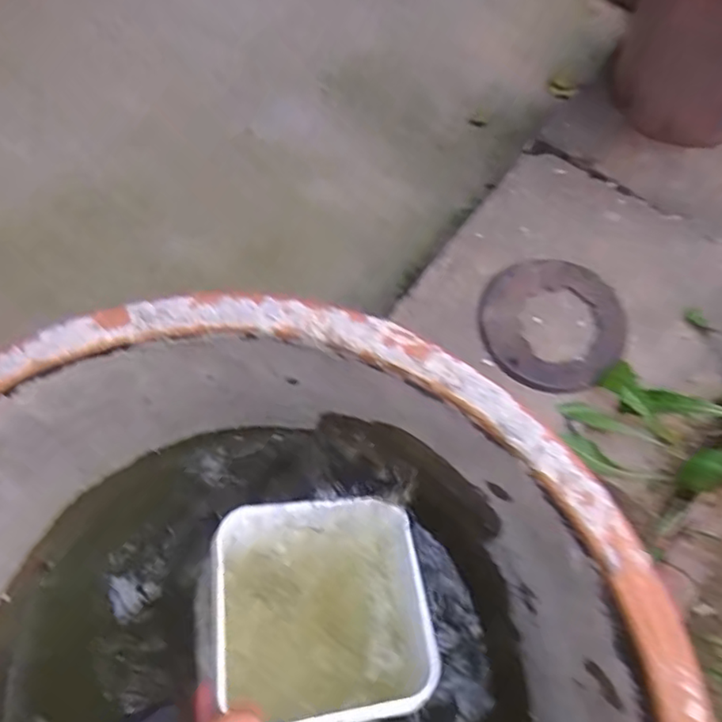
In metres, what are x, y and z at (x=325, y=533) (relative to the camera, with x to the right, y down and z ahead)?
(-0.037, 0.182, 0.650)

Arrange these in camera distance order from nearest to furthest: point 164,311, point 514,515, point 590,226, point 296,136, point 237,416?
point 164,311 → point 514,515 → point 237,416 → point 590,226 → point 296,136

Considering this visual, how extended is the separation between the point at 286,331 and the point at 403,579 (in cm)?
30.8

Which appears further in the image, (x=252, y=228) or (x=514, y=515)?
(x=252, y=228)

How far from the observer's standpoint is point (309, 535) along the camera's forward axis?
65.0cm

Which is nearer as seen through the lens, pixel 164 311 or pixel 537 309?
pixel 164 311

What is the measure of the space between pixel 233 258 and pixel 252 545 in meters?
0.91

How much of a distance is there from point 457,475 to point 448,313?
0.44m

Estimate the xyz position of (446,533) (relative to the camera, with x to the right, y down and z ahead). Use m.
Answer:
(0.095, 0.194, 0.692)

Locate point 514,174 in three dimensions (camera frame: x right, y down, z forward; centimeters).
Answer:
(26.2, -31.7, 105.0)

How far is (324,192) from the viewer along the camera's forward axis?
4.755ft

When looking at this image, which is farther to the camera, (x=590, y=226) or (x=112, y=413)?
(x=590, y=226)

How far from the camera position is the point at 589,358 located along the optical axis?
36.75 inches

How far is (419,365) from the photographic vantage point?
1.560 feet

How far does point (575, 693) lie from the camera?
525mm

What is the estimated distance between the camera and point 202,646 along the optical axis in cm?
63.9

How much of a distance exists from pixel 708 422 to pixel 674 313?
184 mm

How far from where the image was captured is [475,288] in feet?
3.24

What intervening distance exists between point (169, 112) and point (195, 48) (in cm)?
23.9

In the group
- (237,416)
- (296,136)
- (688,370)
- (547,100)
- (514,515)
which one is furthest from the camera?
(296,136)

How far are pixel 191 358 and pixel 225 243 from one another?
38.00 inches

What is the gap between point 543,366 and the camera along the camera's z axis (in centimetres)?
93.5

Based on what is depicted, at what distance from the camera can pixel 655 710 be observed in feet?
1.37
